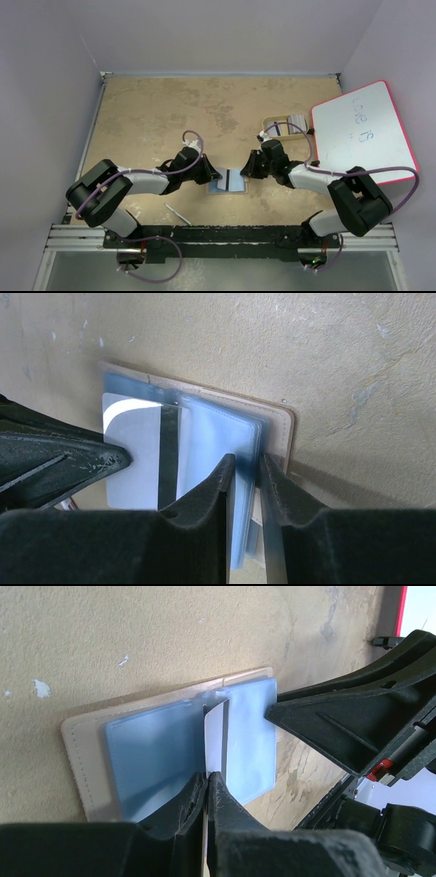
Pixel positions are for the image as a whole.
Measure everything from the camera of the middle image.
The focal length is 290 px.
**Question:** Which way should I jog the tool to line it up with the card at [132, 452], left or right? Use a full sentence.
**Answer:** Relative to the gripper, the card at [132, 452] is on the left.

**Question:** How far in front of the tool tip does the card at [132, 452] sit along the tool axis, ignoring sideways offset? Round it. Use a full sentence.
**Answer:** The forward distance from the fingertips along the gripper's axis to the card at [132, 452] is 2 cm.

